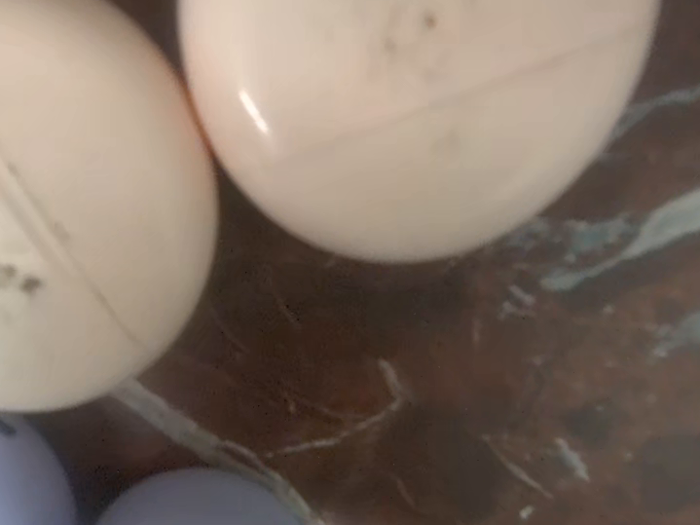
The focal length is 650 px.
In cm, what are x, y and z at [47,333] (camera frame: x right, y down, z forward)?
(-3.6, 0.8, 7.2)

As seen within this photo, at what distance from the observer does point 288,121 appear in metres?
0.070

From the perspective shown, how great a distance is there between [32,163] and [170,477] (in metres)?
0.052

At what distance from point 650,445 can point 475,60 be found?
0.074 metres

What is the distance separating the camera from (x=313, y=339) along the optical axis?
10.0 centimetres

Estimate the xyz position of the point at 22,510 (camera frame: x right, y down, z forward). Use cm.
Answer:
(-4.6, 3.2, 8.4)

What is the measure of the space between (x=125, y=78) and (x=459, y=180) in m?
0.037

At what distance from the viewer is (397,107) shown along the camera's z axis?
7.0 cm

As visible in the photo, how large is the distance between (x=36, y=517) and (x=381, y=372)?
0.055 meters

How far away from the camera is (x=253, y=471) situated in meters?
0.106

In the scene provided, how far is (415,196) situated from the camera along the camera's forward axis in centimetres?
7.4

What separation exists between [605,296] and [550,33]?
46mm

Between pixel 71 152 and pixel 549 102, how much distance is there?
0.162 feet

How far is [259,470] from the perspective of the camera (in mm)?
106

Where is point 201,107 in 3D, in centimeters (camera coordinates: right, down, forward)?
(-1.7, -1.5, 7.2)

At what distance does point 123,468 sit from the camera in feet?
0.336

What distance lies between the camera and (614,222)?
0.100m

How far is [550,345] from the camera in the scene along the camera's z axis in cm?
10.5
